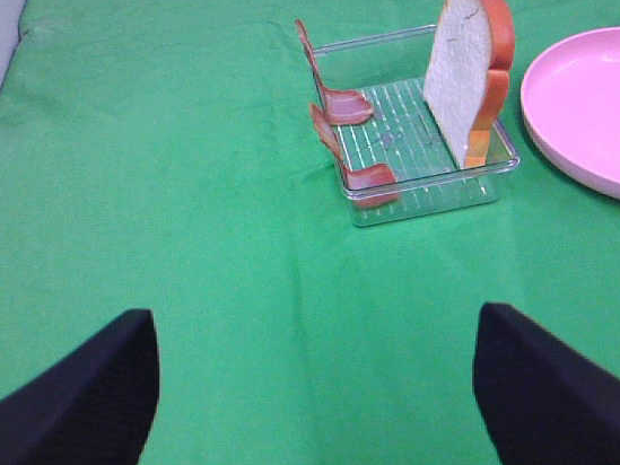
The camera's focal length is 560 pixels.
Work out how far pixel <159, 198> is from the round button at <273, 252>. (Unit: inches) I don't see the round button anywhere in the frame.
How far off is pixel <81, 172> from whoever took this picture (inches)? 20.4 inches.
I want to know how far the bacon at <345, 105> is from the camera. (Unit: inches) 20.9 inches.
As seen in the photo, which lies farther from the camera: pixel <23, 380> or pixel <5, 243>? Pixel <5, 243>.
